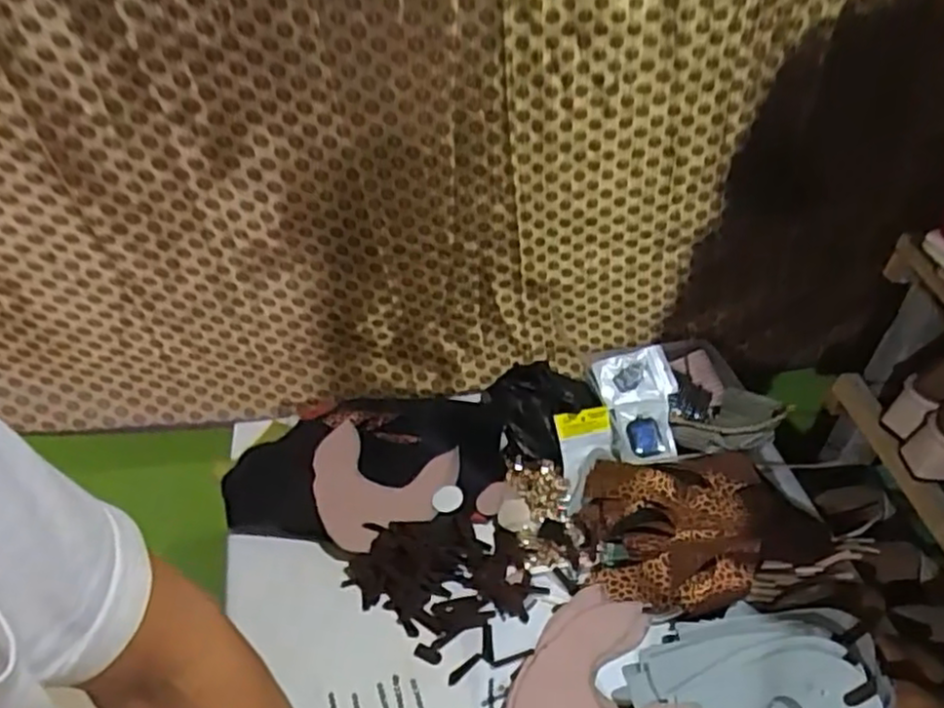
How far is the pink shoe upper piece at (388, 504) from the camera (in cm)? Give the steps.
Endpoints: (313, 480), (458, 480)
True size ≈ 16.5 cm
Size in pixels = 458 − 313 = 145 px
Focal length ≈ 690 px
Distance from the camera = focal length × true size / size in pixels = 690 × 16.5 / 145 = 78.5 cm
